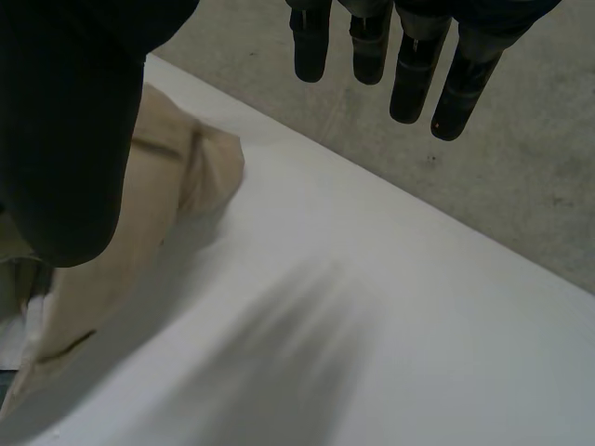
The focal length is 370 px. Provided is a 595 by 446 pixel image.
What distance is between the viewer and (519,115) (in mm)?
571

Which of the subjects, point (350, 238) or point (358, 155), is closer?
point (350, 238)

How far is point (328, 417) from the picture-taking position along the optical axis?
0.806 ft

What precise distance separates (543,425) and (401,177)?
46.0 cm

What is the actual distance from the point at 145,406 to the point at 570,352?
0.458m

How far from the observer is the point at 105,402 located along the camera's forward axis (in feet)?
0.671

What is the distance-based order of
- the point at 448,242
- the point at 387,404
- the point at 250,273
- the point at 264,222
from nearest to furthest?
the point at 387,404 < the point at 250,273 < the point at 264,222 < the point at 448,242

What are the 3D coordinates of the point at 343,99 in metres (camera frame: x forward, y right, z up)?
(0.698, 0.094, 0.229)

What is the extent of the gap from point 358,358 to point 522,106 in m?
0.497

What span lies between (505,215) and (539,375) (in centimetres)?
33.2

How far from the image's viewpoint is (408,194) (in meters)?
0.683

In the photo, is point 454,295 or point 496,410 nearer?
point 496,410

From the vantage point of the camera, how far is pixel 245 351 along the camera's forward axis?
26.7cm

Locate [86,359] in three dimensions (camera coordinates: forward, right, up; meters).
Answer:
(0.222, -0.126, -0.085)

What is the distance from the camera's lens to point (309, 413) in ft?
0.799

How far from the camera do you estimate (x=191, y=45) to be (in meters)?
0.825

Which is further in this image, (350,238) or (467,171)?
(467,171)

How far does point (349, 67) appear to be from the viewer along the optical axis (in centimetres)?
67.4

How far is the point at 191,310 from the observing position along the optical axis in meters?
0.281

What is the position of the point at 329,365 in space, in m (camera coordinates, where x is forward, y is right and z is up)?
(0.283, 0.027, -0.113)

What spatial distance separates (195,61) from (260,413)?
799 mm

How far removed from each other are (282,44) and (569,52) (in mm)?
477

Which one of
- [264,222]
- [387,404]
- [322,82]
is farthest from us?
[322,82]
